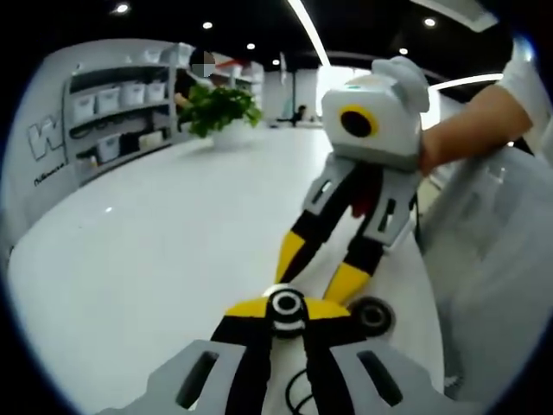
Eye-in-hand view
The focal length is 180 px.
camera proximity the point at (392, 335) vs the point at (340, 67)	The point at (392, 335)
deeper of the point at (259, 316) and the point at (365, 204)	The point at (365, 204)
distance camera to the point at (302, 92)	4.28 metres
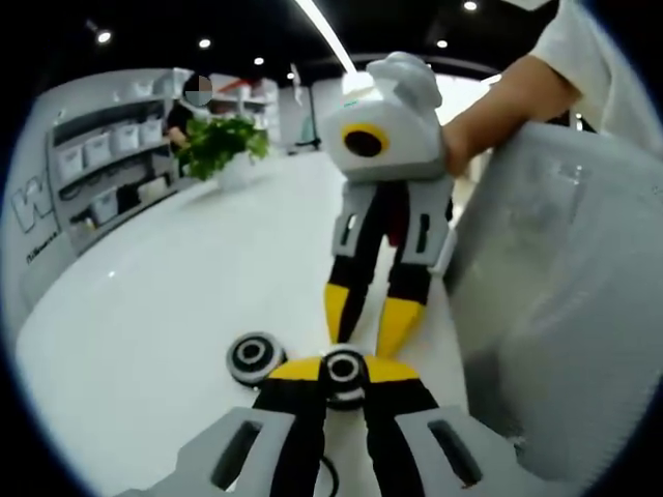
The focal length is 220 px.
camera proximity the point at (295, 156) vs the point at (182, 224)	The point at (182, 224)
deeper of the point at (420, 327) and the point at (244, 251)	The point at (244, 251)
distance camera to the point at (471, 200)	0.22 metres
